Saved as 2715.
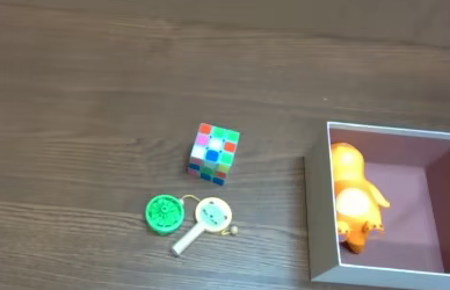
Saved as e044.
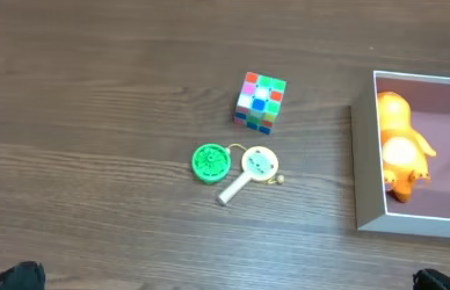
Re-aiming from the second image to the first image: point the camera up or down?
up
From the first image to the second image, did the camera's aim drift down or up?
down
